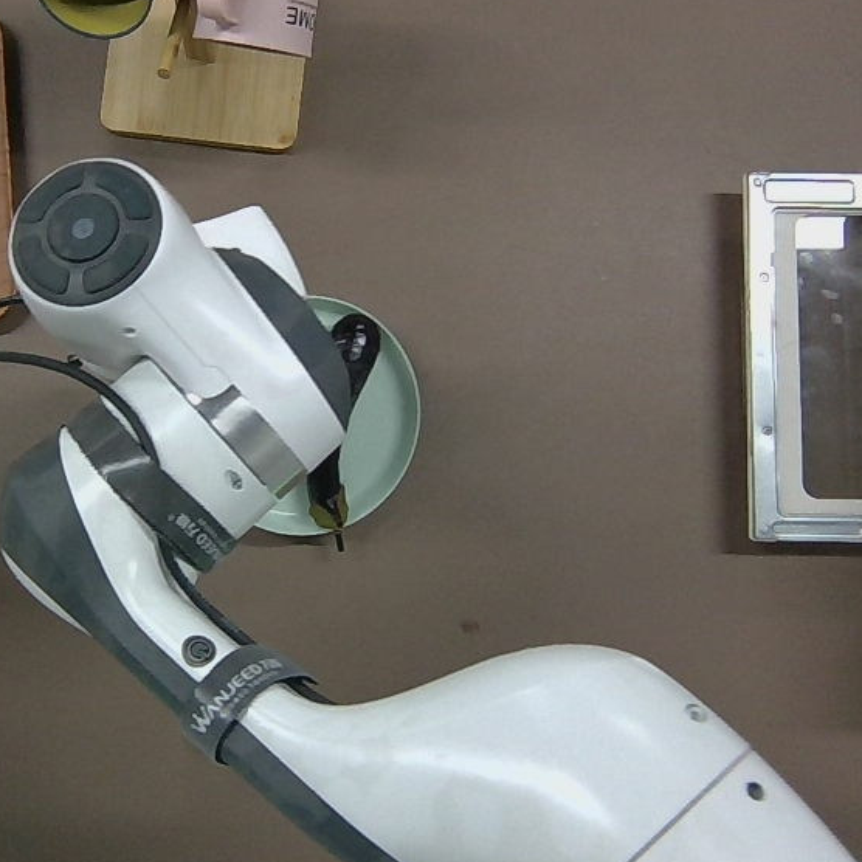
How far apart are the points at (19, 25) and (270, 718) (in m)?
0.67
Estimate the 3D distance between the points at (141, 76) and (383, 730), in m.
0.62
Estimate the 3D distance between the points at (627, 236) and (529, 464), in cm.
20.6
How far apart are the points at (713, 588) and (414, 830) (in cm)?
53.8
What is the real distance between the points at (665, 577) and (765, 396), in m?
0.16
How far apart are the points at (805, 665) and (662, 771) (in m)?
0.56
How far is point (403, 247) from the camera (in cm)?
86.3
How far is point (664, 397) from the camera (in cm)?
85.2
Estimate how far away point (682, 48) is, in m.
0.88
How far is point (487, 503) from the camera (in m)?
0.84
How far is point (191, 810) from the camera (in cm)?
82.0
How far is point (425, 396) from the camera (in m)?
0.85
